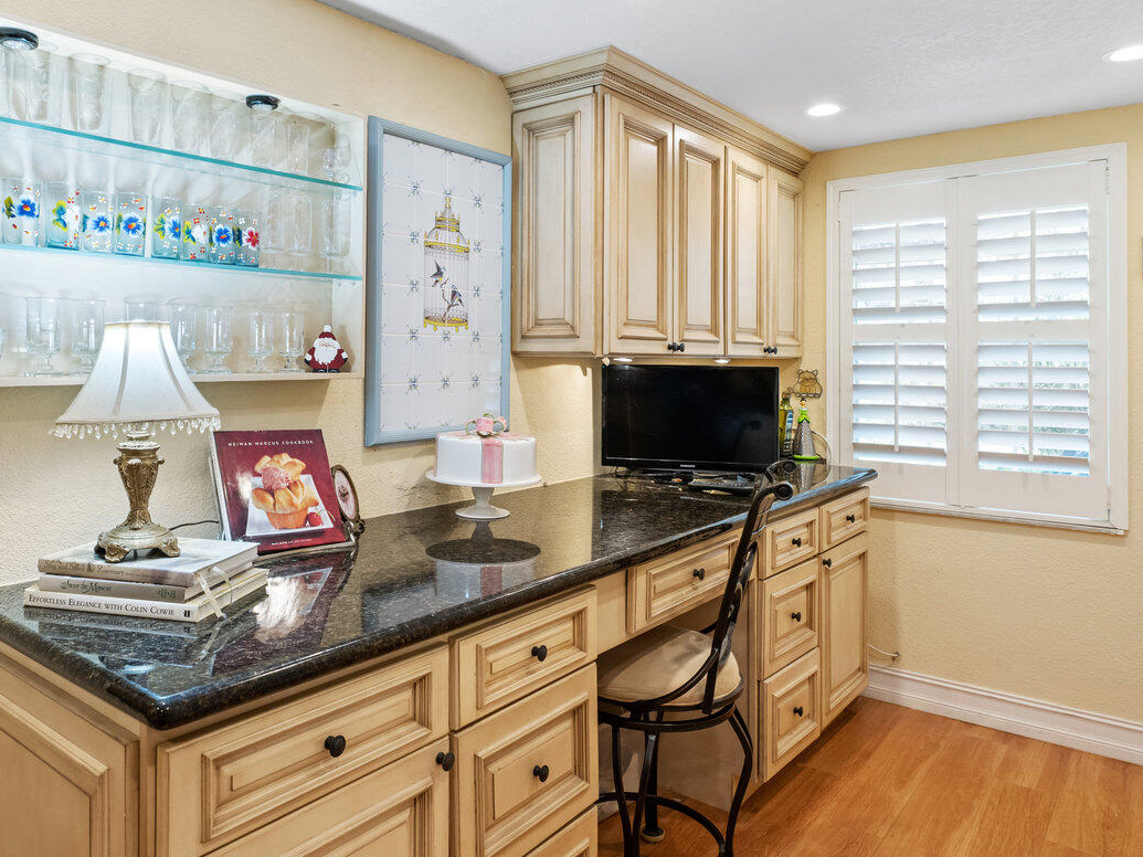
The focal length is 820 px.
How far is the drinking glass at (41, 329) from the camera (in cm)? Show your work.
Edge pixels: (39, 294), (41, 376)
Actual size ≈ 15.1 cm
Size in the image = √((41 - 39)² + (376 - 294)²) = 82 px
Distance = focal length × actual size / size in the image = 820 × 15.1 / 82 = 151.0 cm
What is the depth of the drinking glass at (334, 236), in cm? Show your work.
Edge pixels: (335, 190), (333, 272)
Actual size ≈ 20.2 cm
Size in the image = √((335 - 333)² + (272 - 190)²) = 82 px
Distance = focal length × actual size / size in the image = 820 × 20.2 / 82 = 202.0 cm
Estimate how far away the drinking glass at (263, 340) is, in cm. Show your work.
Edge pixels: (264, 309), (265, 372)
Actual size ≈ 13.0 cm
Size in the image = √((265 - 264)² + (372 - 309)²) = 63 px
Distance = focal length × actual size / size in the image = 820 × 13.0 / 63 = 169.2 cm
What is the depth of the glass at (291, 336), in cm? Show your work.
Edge pixels: (290, 309), (292, 372)
Actual size ≈ 14.2 cm
Size in the image = √((292 - 290)² + (372 - 309)²) = 63 px
Distance = focal length × actual size / size in the image = 820 × 14.2 / 63 = 184.8 cm
